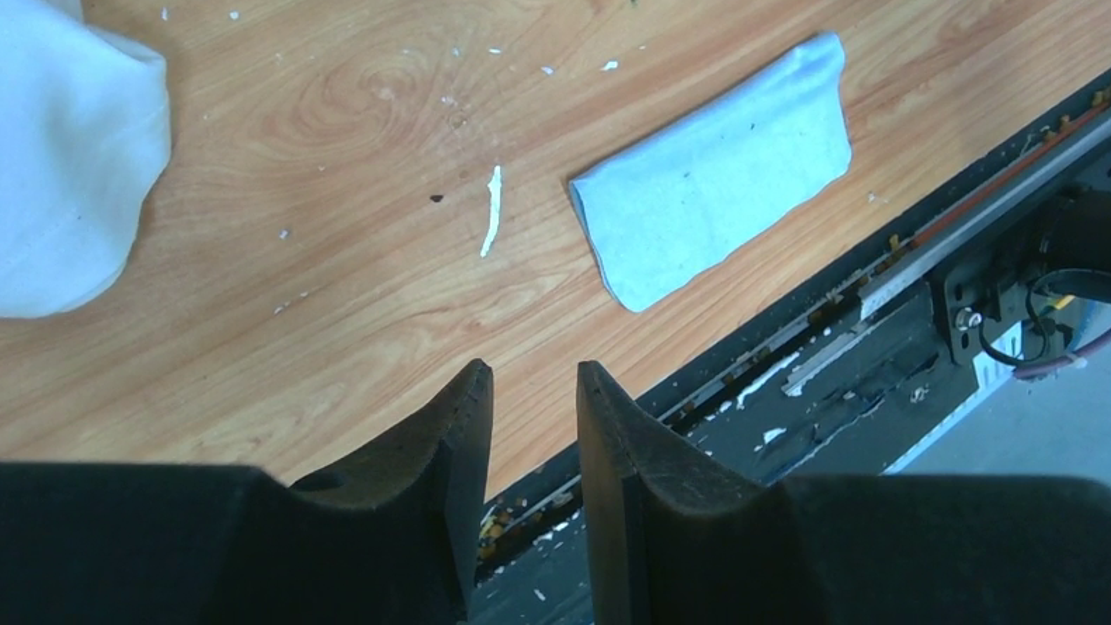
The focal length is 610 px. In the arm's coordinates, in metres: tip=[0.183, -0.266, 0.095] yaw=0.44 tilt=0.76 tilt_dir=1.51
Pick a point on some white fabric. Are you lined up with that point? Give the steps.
White fabric: at (47, 90)
Going straight down, the gripper lands at: (441, 294)
Offset right in the picture ≈ -0.103 m
Offset up in the picture ≈ 0.065 m
Picture right, in the arm's axes = (cos(yaw), sin(yaw)) = (cos(0.44), sin(0.44)) = (0.905, 0.426)
Picture up, in the arm's axes = (-sin(yaw), cos(yaw)) = (-0.426, 0.905)
Move = offset right * picture right + offset up * picture up = -0.103 * (0.905, 0.426) + 0.065 * (-0.426, 0.905) = (-0.121, 0.015) m
Target = tip + move = (0.183, -0.266) + (-0.121, 0.015) = (0.062, -0.251) m
Length of the move = sqrt((-0.121)^2 + 0.015^2) = 0.122 m
Lined up (within 0.02 m)? 0.122 >= 0.02, so no
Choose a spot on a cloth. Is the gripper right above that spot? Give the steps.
Cloth: at (684, 195)
Going straight down, the gripper lands at: (441, 294)
Offset right in the picture ≈ 0.105 m
Offset up in the picture ≈ 0.035 m
Picture right, in the arm's axes = (cos(yaw), sin(yaw)) = (cos(0.44), sin(0.44)) = (0.905, 0.426)
Picture up, in the arm's axes = (-sin(yaw), cos(yaw)) = (-0.426, 0.905)
Move = offset right * picture right + offset up * picture up = 0.105 * (0.905, 0.426) + 0.035 * (-0.426, 0.905) = (0.080, 0.076) m
Target = tip + move = (0.183, -0.266) + (0.080, 0.076) = (0.263, -0.190) m
Length of the move = sqrt(0.080^2 + 0.076^2) = 0.110 m
Lined up (within 0.02 m)? 0.110 >= 0.02, so no
